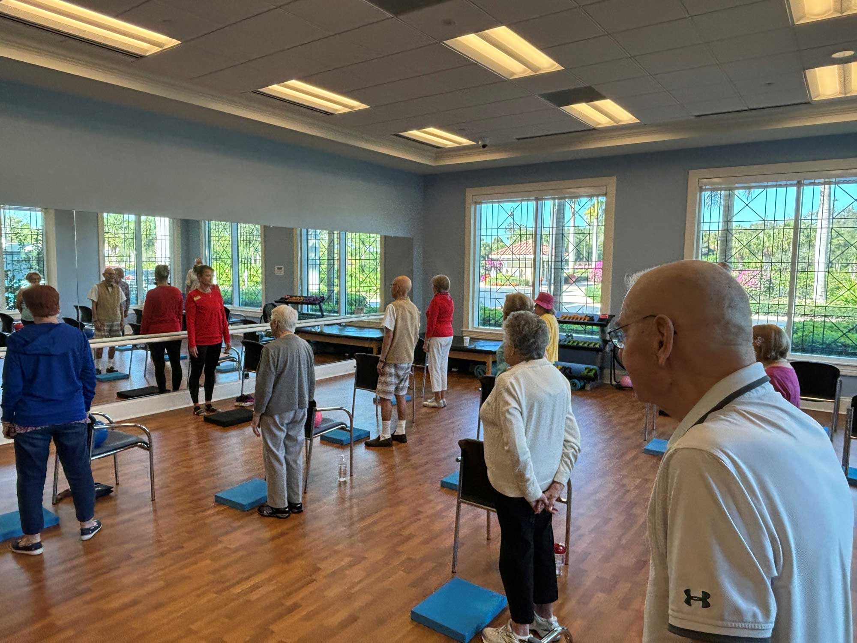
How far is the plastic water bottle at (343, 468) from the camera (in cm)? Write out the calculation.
Endpoints: (343, 454), (343, 481)
Actual size ≈ 20.7 cm
Size in pixels = 481 - 454 = 27 px
Focal length ≈ 580 px
Depth = focal length · actual size / size in pixels = 580 · 20.7 / 27 = 444.7 cm
